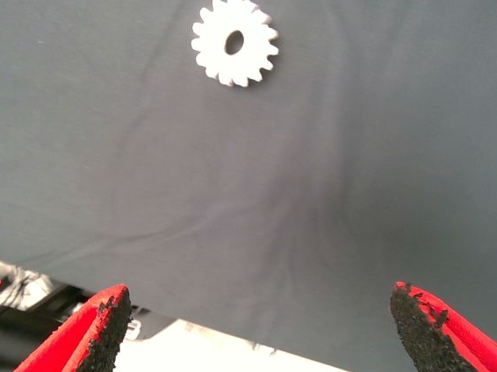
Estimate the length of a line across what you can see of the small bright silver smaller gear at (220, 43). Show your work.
Actual size ≈ 5.5 cm
Edges: (191, 43), (270, 43)
Size in pixels = 270 − 191 = 79 px
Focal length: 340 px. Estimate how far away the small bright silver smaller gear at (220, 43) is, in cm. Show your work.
Depth = focal length × actual size / size in pixels = 340 × 5.5 / 79 = 23.7 cm
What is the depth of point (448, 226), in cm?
27.8
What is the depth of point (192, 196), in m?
0.29
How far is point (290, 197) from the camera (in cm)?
28.2
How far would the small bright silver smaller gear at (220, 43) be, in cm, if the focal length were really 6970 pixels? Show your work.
Depth = focal length × actual size / size in pixels = 6970 × 5.5 / 79 = 485.3 cm
